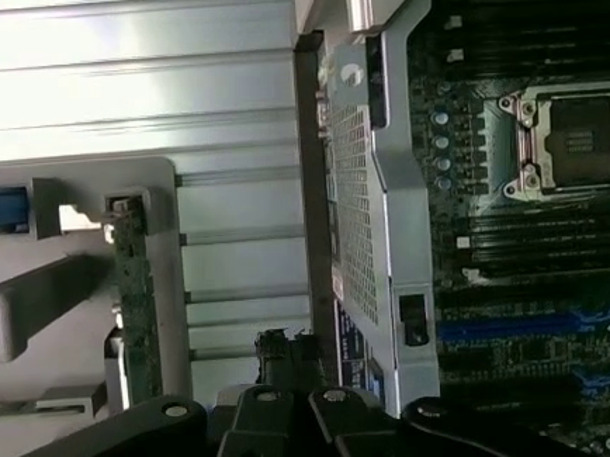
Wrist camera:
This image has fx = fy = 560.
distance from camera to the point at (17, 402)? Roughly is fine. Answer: around 35 centimetres
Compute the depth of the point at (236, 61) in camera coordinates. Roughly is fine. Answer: around 36 centimetres
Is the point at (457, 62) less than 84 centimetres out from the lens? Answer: yes
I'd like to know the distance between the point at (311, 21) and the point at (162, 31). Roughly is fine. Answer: around 12 centimetres
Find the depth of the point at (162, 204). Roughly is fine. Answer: around 36 centimetres
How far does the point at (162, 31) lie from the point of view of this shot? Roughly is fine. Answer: around 35 centimetres
